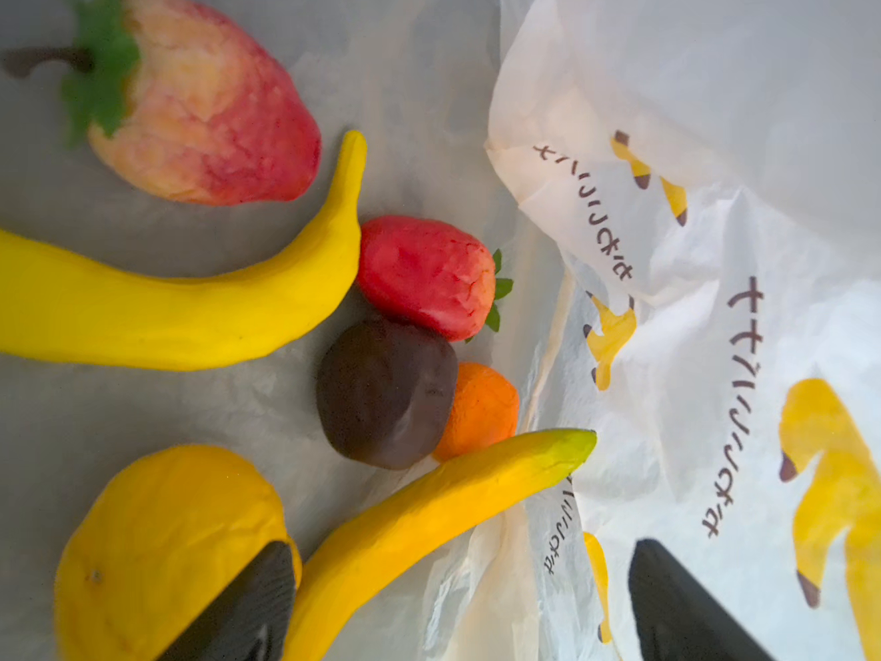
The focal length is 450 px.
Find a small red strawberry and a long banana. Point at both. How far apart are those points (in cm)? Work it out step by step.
Small red strawberry: at (424, 277), depth ~ 19.3 cm
Long banana: at (70, 297), depth ~ 11.0 cm
Difference across the image ~ 8.1 cm
Depth difference = 19.3 - 11.0 = 8.3 cm
Total distance = sqrt(difference across the image**2 + depth difference**2) = sqrt(8.1**2 + 8.3**2) = 11.6 cm
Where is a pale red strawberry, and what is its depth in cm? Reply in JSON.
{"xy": [193, 103], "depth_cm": 11.9}
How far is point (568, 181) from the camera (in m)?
0.191
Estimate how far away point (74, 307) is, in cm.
11.1
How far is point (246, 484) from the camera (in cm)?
14.2
